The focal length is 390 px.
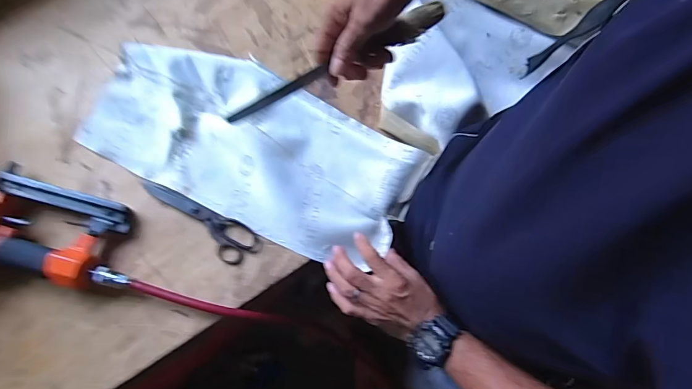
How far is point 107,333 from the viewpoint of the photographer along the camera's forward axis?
519 millimetres

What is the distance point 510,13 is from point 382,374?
3.365 ft

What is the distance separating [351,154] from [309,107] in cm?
9.9

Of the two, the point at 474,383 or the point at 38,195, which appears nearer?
the point at 474,383

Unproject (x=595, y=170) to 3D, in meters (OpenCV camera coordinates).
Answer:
(0.139, -0.013, 0.233)

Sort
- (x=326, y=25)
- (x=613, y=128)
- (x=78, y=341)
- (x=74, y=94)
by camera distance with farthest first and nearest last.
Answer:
(x=74, y=94) → (x=78, y=341) → (x=326, y=25) → (x=613, y=128)

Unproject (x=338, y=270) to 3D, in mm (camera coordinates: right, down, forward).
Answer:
(-10, 98, 503)

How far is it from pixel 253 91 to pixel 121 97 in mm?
211

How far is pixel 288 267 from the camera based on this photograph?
0.56m

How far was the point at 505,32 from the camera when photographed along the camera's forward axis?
632mm

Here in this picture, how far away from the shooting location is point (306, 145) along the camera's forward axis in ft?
1.96

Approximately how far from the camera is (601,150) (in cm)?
22.8

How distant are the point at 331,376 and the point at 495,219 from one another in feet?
3.85

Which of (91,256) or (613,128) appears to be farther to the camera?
(91,256)

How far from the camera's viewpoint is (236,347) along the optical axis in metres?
1.24

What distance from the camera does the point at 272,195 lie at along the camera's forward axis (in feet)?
1.89

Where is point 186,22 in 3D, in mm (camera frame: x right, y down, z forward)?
(-266, -285, 641)

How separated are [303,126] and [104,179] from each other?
0.31 meters

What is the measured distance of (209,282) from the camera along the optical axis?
549 millimetres

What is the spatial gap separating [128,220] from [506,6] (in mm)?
644

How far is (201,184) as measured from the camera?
22.87 inches

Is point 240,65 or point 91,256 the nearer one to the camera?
point 91,256

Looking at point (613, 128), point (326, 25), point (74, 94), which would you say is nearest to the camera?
point (613, 128)
